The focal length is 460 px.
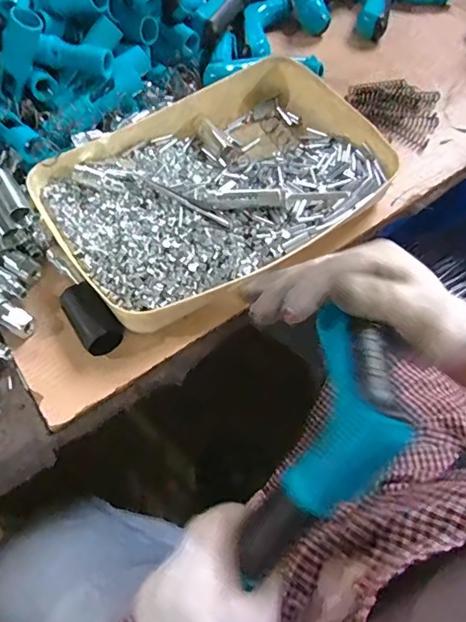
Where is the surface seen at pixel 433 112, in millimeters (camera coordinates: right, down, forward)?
(244, -241, 556)

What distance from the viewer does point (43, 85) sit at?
0.514 meters

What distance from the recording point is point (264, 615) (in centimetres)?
27.0

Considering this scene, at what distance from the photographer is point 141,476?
0.887 metres

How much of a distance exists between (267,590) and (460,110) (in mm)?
571

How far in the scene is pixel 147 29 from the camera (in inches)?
21.43

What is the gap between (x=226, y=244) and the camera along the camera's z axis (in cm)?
41.9

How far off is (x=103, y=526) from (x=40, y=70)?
1.646ft

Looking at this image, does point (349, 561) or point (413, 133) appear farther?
point (413, 133)

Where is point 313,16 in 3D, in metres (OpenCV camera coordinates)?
(0.111, -0.408, 0.633)

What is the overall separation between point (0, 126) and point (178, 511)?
2.372ft

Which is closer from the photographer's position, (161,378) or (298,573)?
(298,573)

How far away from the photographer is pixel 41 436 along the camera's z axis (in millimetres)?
379

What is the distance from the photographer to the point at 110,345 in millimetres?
399

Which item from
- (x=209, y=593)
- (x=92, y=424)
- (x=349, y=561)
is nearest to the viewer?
(x=209, y=593)

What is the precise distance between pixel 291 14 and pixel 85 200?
0.422 meters

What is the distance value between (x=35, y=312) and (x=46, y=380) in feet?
0.228

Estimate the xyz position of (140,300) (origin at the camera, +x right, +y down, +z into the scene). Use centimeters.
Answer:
(-7.8, -0.9, 38.6)

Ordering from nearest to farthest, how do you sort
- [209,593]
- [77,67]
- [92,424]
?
[209,593]
[92,424]
[77,67]

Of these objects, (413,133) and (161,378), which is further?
(413,133)

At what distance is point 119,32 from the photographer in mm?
529

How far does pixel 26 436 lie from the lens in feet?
1.235

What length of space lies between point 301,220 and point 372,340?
20.0 centimetres
